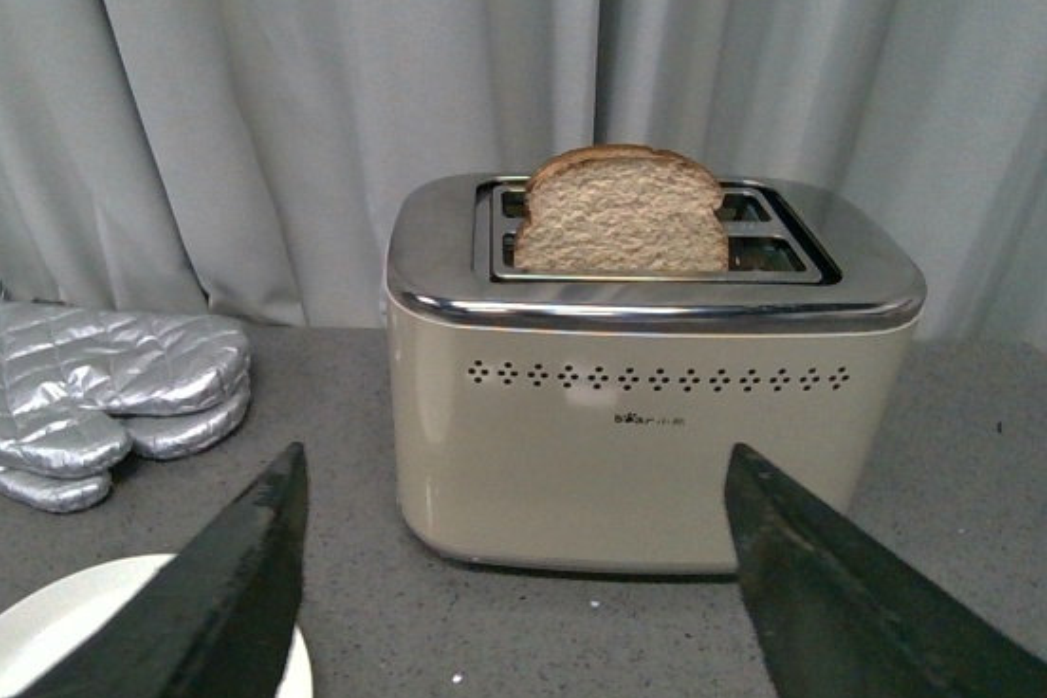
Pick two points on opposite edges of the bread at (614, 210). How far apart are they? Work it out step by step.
Real span ≈ 9.1 cm
Endpoints: (526, 210), (719, 210)
Apparent span = 719 − 526 = 193 px
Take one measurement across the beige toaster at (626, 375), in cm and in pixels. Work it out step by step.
Real span ≈ 23.1 cm
Endpoints: (392, 372), (894, 379)
Apparent span = √((894 − 392)² + (379 − 372)²) = 502 px
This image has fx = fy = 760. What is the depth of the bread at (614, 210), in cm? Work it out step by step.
Depth = focal length × real span ÷ apparent span = 760 × 9.1 ÷ 193 = 35.8 cm
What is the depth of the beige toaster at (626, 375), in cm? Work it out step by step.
Depth = focal length × real span ÷ apparent span = 760 × 23.1 ÷ 502 = 35.0 cm
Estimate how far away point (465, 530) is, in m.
0.403
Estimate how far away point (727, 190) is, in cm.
42.5
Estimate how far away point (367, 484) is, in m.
0.486
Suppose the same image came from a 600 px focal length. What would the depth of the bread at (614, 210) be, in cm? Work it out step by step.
Depth = focal length × real span ÷ apparent span = 600 × 9.1 ÷ 193 = 28.3 cm
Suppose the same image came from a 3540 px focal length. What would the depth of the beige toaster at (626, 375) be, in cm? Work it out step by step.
Depth = focal length × real span ÷ apparent span = 3540 × 23.1 ÷ 502 = 162.9 cm
